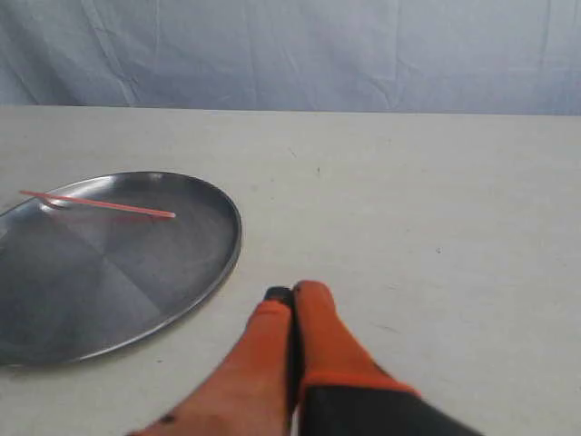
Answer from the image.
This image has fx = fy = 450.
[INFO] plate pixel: <136, 299>
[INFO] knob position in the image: not in frame
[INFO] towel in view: false
